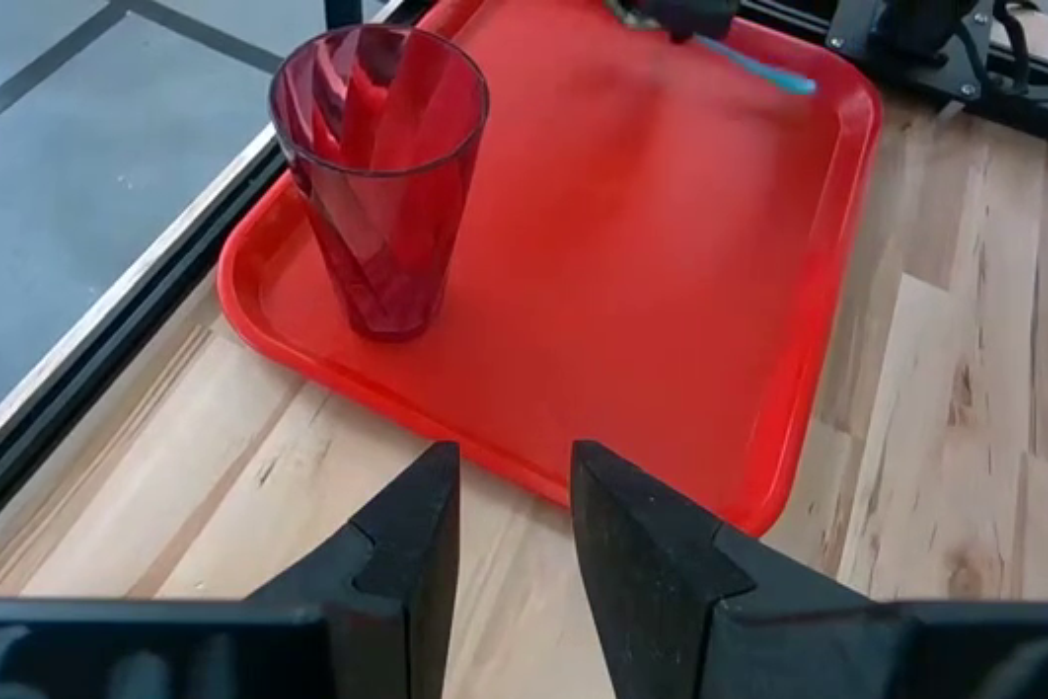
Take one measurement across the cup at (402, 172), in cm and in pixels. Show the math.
True size ≈ 7.7 cm
Endpoints: (309, 206), (478, 146)
Apparent size = √((478 − 309)² + (206 − 146)²) = 179 px
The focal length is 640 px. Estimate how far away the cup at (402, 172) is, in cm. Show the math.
Depth = focal length × true size / apparent size = 640 × 7.7 / 179 = 27.5 cm
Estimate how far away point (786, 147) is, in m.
0.50
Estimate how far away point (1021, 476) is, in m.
0.38
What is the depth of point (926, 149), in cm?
51.1
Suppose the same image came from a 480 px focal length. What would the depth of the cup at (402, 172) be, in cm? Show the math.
Depth = focal length × true size / apparent size = 480 × 7.7 / 179 = 20.6 cm
